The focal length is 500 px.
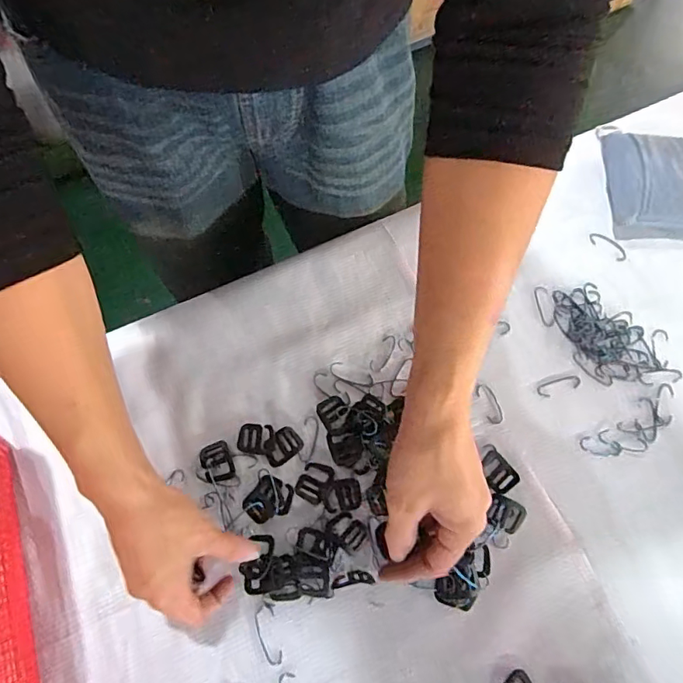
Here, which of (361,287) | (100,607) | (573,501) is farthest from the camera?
(361,287)

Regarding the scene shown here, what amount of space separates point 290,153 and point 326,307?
0.143 m

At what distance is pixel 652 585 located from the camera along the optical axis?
1.298ft

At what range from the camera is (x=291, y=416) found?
432 millimetres

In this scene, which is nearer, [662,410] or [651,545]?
[651,545]

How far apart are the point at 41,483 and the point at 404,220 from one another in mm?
412

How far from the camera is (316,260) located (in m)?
0.489

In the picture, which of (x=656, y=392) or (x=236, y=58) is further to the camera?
(x=656, y=392)

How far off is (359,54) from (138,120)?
0.172 meters

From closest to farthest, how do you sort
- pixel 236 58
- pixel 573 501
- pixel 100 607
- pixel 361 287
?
1. pixel 236 58
2. pixel 100 607
3. pixel 573 501
4. pixel 361 287

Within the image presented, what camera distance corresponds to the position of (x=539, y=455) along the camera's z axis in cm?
42.6

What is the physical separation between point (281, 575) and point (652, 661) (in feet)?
0.928

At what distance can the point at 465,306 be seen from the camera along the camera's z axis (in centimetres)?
26.9

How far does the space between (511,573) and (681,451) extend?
0.185m

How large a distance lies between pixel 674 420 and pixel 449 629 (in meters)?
0.265

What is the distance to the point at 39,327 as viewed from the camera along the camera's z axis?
0.877 ft

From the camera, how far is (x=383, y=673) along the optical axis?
1.194 ft

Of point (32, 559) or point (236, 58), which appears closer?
point (236, 58)

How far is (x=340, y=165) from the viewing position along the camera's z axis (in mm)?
448

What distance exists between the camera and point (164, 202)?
0.458 metres

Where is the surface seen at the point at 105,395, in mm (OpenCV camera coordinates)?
(-140, 32, 287)

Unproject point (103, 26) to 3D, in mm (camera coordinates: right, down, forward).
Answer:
(-147, -194, 304)

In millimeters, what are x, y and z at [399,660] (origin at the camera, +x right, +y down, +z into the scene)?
(43, 240, 368)
